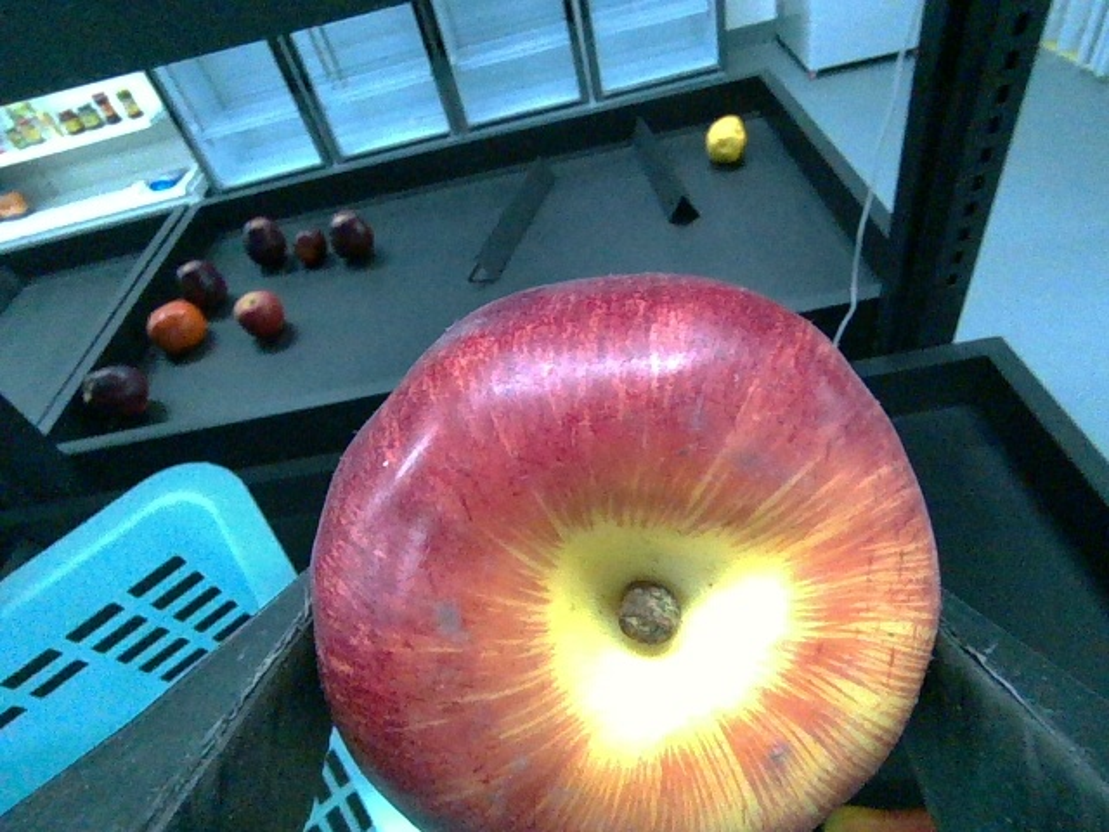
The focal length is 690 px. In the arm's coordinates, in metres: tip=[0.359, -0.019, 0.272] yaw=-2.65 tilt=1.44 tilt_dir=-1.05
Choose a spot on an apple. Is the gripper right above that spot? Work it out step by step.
Apple: at (633, 555)
Going straight down, the gripper lands at: (608, 579)
Error right in the image: about 0.006 m
Error up in the image: about -0.019 m (as if seen from straight overhead; perspective puts the point's pixel above the landing spot)
Image right, in the arm's axes = (cos(yaw), sin(yaw)) = (cos(-2.65), sin(-2.65)) = (-0.882, -0.472)
Image up, in the arm's axes = (-sin(yaw), cos(yaw)) = (0.472, -0.882)
Move = error right * image right + error up * image up = 0.006 * (-0.882, -0.472) + (-0.019) * (0.472, -0.882) = (-0.014, 0.014) m
Target = tip + move = (0.359, -0.019) + (-0.014, 0.014) = (0.345, -0.005) m
Length of the move = sqrt((-0.014)^2 + 0.014^2) = 0.01980 m
Lined up (within 0.02 m)? 0.01980 < 0.02, so yes
